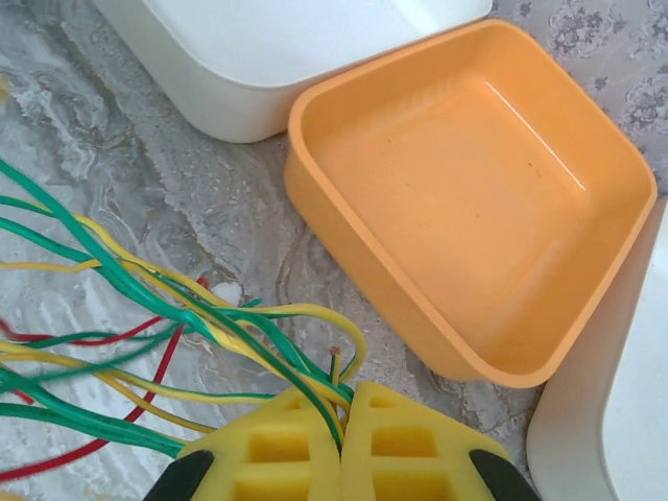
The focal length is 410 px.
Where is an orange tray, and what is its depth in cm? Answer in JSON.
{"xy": [460, 176], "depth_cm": 40.2}
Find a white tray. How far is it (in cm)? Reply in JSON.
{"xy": [233, 62], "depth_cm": 35.5}
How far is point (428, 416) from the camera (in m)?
0.074
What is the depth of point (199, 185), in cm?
29.8
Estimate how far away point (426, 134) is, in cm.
40.8
